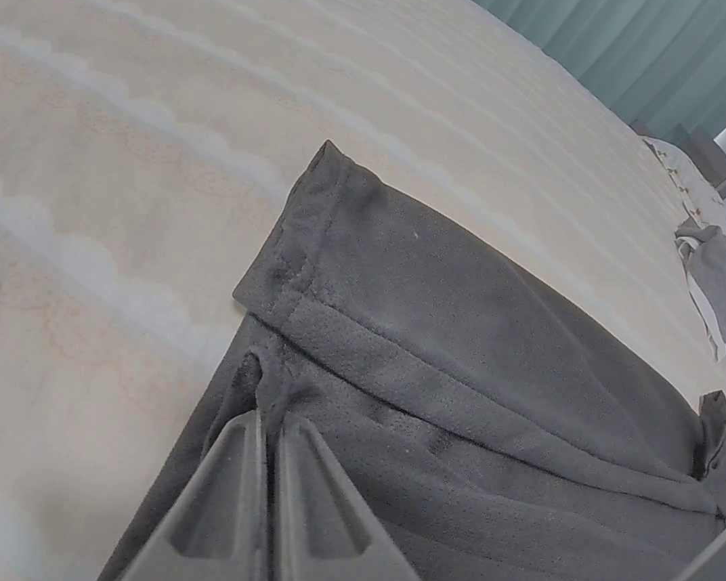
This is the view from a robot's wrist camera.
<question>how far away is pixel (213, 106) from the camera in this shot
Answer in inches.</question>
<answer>5.7 inches</answer>
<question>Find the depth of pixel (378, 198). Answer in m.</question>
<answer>0.159 metres</answer>
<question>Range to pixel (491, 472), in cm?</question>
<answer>13.3 centimetres</answer>
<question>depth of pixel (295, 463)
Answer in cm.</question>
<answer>7.1 centimetres</answer>
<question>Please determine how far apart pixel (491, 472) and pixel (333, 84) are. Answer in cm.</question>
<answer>22.4 centimetres</answer>
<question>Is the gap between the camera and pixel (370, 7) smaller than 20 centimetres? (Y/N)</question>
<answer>N</answer>
